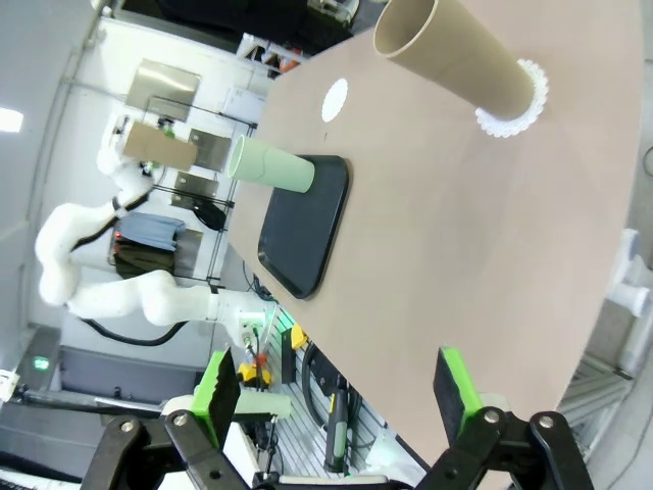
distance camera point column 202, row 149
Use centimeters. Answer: 412.7
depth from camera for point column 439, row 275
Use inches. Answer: 15.7
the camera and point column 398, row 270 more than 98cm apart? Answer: no
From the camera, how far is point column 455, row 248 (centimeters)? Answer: 38.5
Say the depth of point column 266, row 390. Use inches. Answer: 42.0
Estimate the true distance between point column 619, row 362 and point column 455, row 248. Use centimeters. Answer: 98.2
